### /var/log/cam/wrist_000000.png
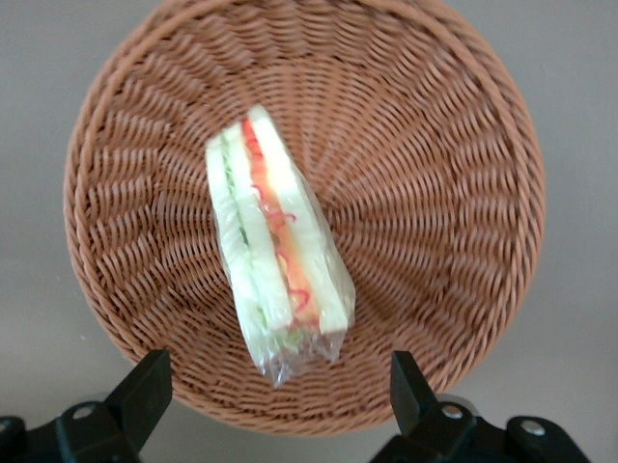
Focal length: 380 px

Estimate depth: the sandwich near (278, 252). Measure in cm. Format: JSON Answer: {"estimate_cm": 17.2}
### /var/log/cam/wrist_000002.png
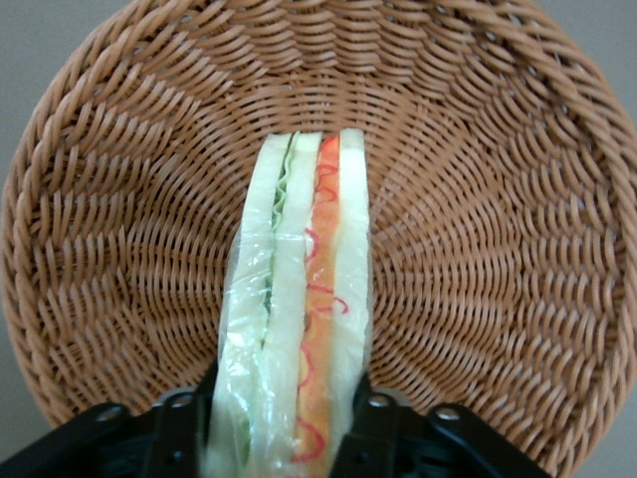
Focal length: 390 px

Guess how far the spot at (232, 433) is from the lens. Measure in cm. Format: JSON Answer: {"estimate_cm": 11.2}
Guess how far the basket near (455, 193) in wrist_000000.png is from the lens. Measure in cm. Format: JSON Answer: {"estimate_cm": 26.1}
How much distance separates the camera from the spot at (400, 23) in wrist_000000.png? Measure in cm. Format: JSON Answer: {"estimate_cm": 21.6}
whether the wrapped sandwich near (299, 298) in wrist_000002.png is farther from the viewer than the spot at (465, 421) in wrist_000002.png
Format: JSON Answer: {"estimate": true}
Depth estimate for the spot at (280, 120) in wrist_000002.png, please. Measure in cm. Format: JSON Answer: {"estimate_cm": 20.1}
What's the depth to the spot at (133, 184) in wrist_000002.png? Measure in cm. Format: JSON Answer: {"estimate_cm": 19.7}
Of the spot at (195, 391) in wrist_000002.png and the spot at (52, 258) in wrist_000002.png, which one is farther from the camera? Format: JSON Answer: {"estimate": "spot at (52, 258) in wrist_000002.png"}
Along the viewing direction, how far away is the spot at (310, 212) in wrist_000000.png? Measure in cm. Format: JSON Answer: {"estimate_cm": 18.2}
